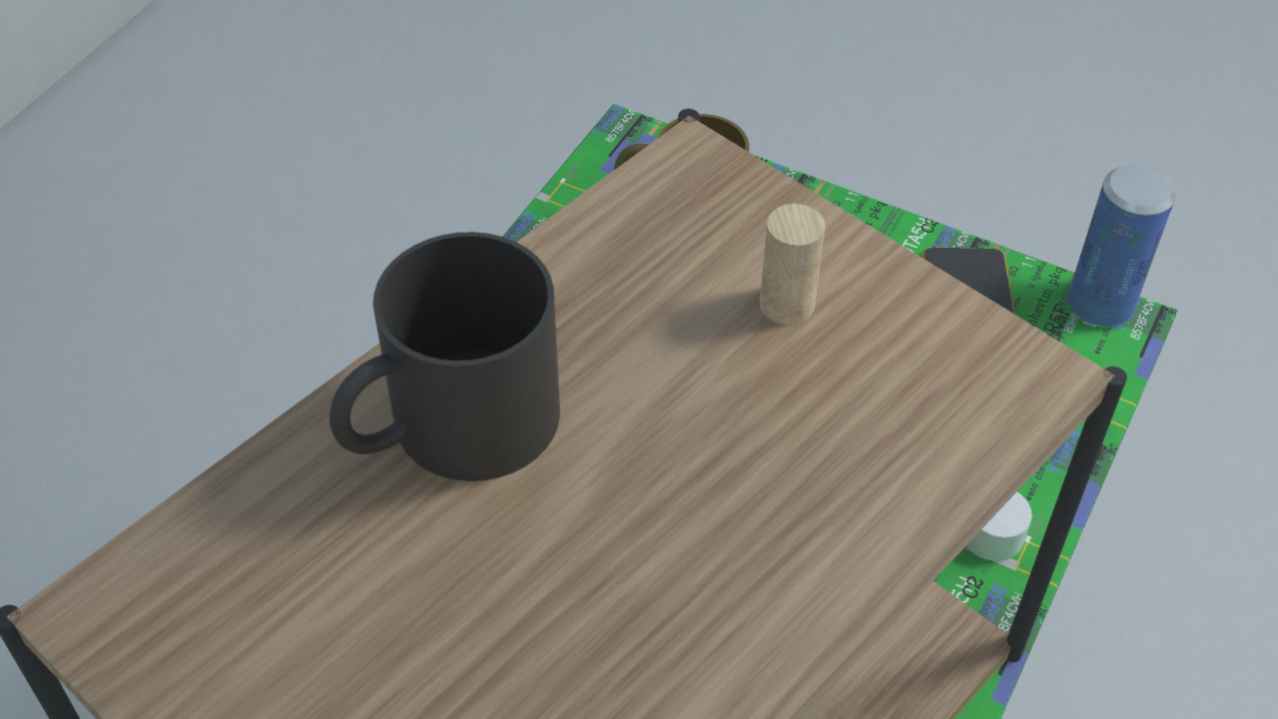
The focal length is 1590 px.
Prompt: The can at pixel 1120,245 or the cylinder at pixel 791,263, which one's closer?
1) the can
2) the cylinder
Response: 2) the cylinder

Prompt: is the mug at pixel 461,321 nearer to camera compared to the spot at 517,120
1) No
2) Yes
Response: 2) Yes

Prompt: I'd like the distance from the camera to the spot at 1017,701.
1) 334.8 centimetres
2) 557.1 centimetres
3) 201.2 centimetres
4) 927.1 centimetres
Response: 3) 201.2 centimetres

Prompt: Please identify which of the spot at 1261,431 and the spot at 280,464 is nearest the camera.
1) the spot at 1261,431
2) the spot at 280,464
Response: 2) the spot at 280,464

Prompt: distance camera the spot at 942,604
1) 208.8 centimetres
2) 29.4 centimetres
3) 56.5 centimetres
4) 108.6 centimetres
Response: 4) 108.6 centimetres

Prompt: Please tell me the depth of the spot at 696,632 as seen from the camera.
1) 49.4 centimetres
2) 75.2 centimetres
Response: 2) 75.2 centimetres

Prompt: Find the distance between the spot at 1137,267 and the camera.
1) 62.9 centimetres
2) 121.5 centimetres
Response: 2) 121.5 centimetres

